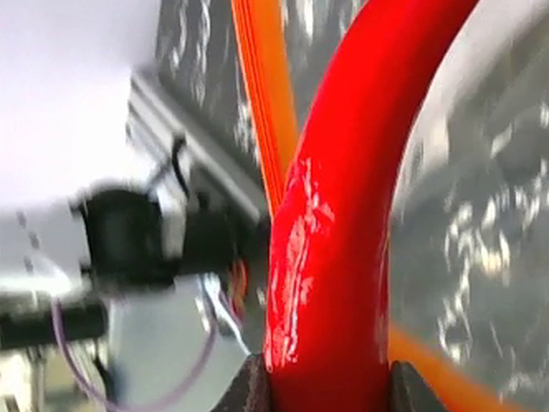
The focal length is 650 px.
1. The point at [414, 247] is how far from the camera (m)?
~0.399 m.
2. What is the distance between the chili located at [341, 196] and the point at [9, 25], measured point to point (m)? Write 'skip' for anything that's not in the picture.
~0.702 m.
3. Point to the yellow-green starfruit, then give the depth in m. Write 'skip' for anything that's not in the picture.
skip
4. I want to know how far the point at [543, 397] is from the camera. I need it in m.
~0.316 m.
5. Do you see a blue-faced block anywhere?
No.
